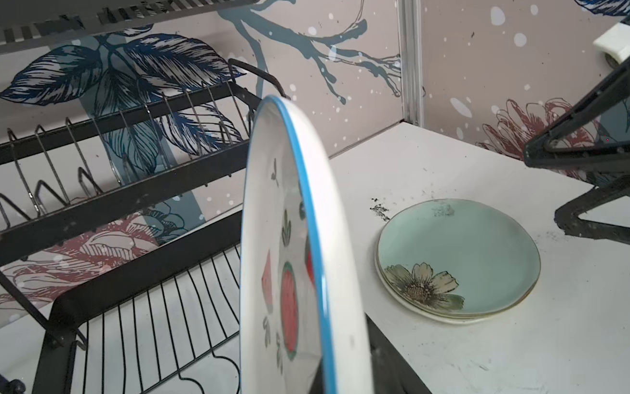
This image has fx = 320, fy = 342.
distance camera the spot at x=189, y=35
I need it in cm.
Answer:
55.4
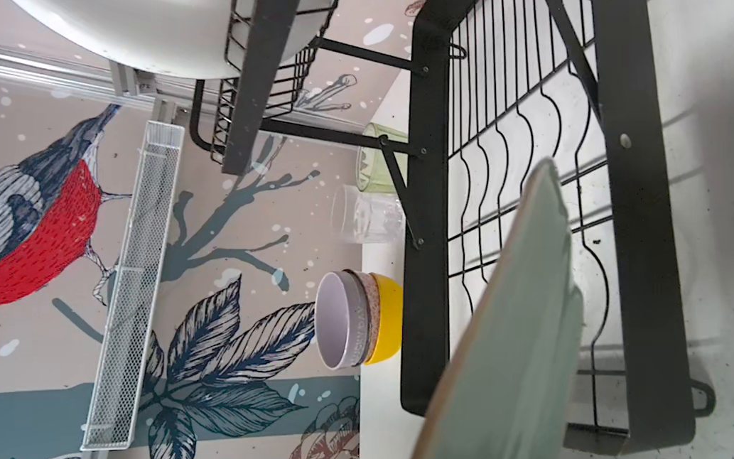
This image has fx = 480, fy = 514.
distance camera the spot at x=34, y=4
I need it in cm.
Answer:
27.4
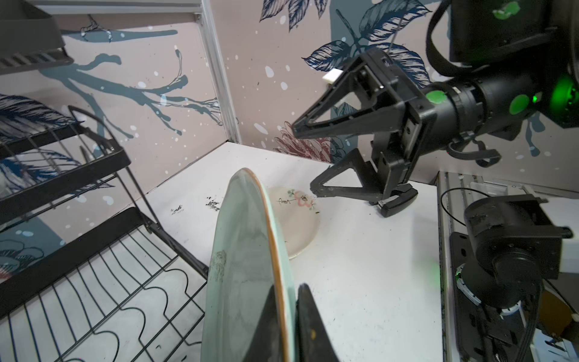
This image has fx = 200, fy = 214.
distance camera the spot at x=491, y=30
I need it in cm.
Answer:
14.9
